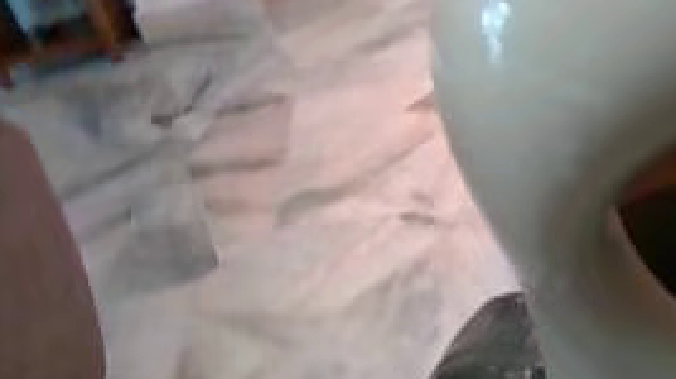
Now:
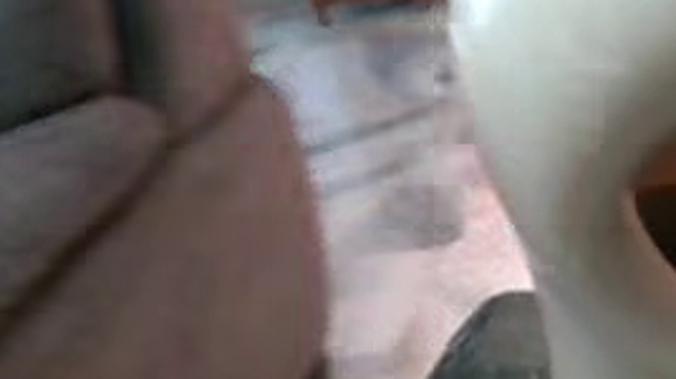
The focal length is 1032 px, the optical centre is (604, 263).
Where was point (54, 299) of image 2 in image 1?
out of view
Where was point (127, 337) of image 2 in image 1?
out of view
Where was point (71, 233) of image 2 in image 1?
out of view
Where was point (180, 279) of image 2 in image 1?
out of view
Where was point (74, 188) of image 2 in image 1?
out of view
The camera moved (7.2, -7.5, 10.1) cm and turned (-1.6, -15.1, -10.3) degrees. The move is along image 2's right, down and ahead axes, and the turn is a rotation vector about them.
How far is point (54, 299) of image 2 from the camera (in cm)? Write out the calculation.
Match in image 1: out of view, so can't triangulate
Estimated depth ≈ 85.7 cm
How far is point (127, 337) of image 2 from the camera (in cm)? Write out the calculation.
Match in image 1: out of view, so can't triangulate
Estimated depth ≈ 90.7 cm
